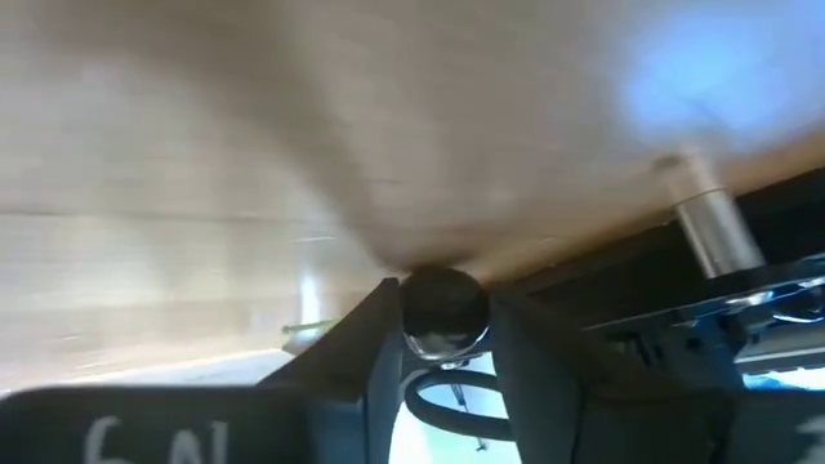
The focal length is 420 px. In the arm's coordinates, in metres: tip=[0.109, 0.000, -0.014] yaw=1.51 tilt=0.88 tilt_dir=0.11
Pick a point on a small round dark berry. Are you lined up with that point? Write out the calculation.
Small round dark berry: at (444, 313)
Going straight down, the gripper lands at: (453, 303)
Gap right in the picture ≈ -0.003 m
Gap up in the picture ≈ 0.002 m
Picture right, in the arm's axes = (cos(yaw), sin(yaw)) = (cos(1.51), sin(1.51)) = (0.061, 0.998)
Picture up, in the arm's axes = (-sin(yaw), cos(yaw)) = (-0.998, 0.061)
Move = gap right * picture right + gap up * picture up = -0.003 * (0.061, 0.998) + 0.002 * (-0.998, 0.061) = (-0.002, -0.003) m
Goal = tip + move = (0.109, 0.000) + (-0.002, -0.003) = (0.107, -0.003) m
Length of the move = sqrt((-0.002)^2 + (-0.003)^2) = 0.004 m
Lined up (within 0.02 m)? 0.004 < 0.02, so yes
